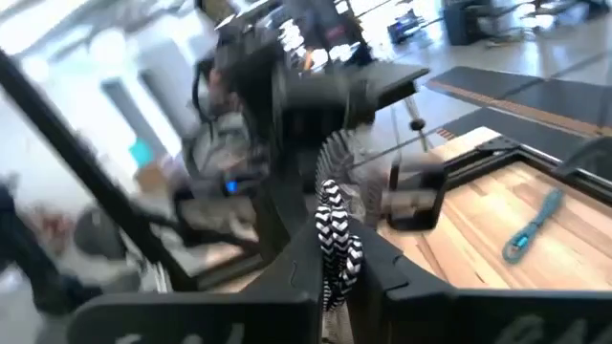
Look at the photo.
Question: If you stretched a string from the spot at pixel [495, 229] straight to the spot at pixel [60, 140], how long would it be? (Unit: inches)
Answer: 28.4 inches

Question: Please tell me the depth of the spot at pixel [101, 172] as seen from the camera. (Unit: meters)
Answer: 0.551 meters

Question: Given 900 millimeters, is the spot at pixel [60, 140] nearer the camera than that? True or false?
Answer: true

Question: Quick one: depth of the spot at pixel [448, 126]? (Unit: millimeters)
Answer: 2611 millimeters

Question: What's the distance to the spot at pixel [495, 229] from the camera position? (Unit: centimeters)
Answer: 48.3 centimeters

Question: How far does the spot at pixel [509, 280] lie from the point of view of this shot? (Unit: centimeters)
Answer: 40.5 centimeters

